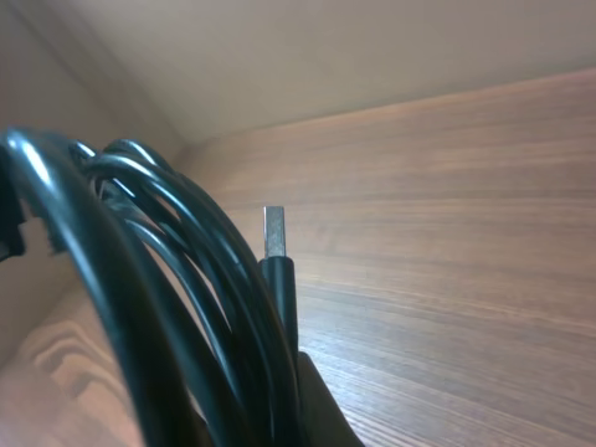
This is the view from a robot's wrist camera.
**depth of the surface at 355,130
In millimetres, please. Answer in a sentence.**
From the viewpoint of this photo, the surface at 355,130 is 727 mm away.

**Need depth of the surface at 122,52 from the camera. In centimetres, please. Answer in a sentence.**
The distance from the camera to the surface at 122,52 is 93.0 cm.

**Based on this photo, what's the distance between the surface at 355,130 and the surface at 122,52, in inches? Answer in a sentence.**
Going straight from the surface at 355,130 to the surface at 122,52 covers 23.9 in.

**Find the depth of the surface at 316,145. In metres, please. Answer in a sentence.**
The z-distance from the camera to the surface at 316,145 is 0.766 m.

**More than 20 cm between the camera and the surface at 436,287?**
yes

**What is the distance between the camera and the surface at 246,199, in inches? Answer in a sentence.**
The surface at 246,199 appears at a camera distance of 30.0 in.

